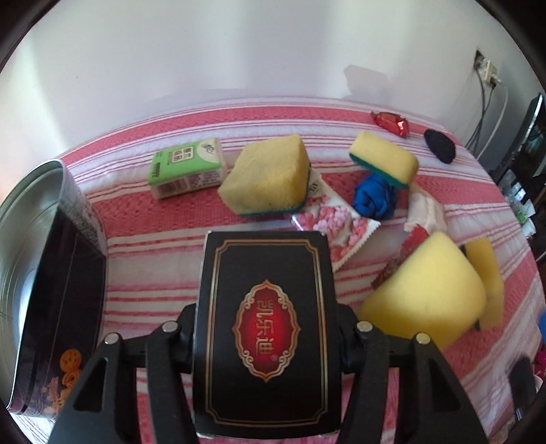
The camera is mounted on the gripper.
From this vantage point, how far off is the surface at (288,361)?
6.9 cm
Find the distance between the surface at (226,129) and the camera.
31.5 cm
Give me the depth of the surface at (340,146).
30.8 cm
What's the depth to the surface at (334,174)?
27.2 cm
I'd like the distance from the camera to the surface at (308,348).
7.2 cm
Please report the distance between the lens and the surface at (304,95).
36.0 cm
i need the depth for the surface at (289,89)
34.3 cm
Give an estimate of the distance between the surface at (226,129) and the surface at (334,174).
18.7 cm
